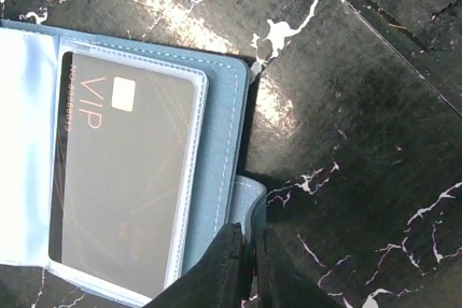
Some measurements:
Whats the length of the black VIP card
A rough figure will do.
8 cm.
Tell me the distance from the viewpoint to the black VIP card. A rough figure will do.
17 cm.
